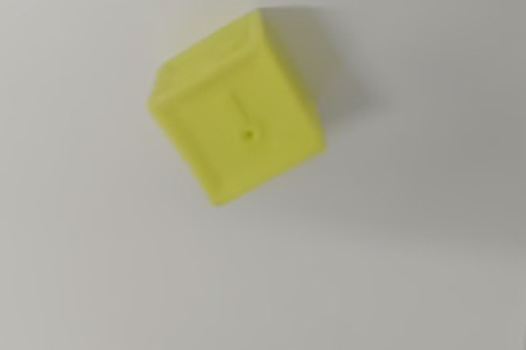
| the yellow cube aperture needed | 0.056 m. |
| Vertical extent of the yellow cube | 0.053 m. |
